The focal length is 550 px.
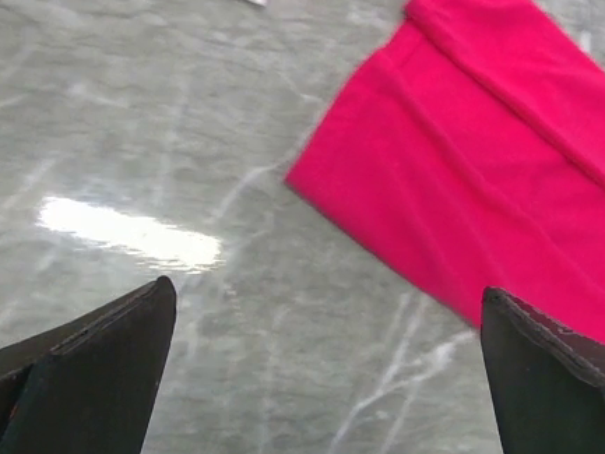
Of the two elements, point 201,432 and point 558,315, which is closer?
point 201,432

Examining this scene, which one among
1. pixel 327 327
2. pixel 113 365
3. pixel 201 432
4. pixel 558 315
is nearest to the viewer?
pixel 113 365

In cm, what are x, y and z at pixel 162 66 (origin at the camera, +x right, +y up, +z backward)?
(-8.4, 9.8, -34.0)

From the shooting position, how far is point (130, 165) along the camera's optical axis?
32.7 cm

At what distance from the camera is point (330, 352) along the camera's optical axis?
1.102 ft

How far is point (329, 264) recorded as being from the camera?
34.4 cm

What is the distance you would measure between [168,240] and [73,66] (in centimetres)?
11.6

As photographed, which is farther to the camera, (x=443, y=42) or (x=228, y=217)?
(x=443, y=42)

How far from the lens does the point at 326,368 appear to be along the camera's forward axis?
33.4 centimetres

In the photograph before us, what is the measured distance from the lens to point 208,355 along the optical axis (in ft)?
1.053

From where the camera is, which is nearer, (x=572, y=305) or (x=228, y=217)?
(x=228, y=217)

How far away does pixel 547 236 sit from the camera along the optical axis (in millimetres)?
368

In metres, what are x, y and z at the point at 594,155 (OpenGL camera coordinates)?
(0.216, 0.053, -0.387)

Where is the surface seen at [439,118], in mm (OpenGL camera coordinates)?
(95, 75, -372)

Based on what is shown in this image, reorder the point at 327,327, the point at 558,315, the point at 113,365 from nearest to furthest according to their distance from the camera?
the point at 113,365, the point at 327,327, the point at 558,315

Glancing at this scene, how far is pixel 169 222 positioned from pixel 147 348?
7.88 inches

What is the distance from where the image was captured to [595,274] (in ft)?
1.249

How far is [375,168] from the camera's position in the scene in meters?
0.349

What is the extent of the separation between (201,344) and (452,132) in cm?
21.5

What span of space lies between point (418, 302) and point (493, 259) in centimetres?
5.9

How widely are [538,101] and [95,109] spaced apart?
297 mm

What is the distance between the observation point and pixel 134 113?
33.2 cm

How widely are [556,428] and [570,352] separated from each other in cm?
1.3
